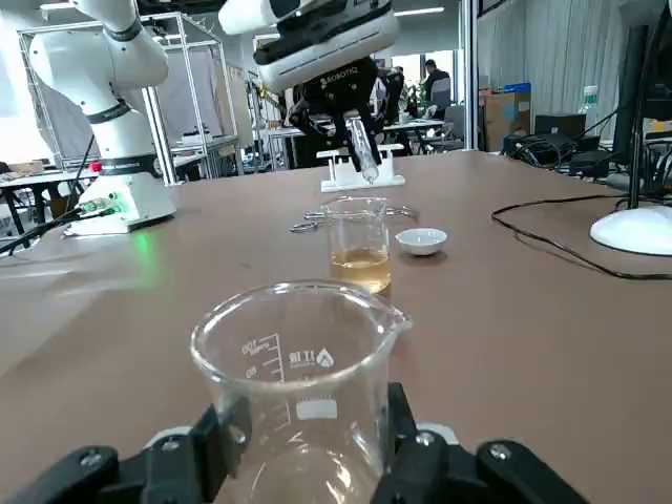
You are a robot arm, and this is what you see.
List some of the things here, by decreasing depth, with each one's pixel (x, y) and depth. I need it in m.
- black box: [571, 125]; 1.273 m
- white plastic stand: [343, 175]; 1.073 m
- metal tongs: [313, 218]; 0.802 m
- white ceramic dish: [422, 242]; 0.550 m
- white plastic stand: [646, 230]; 0.497 m

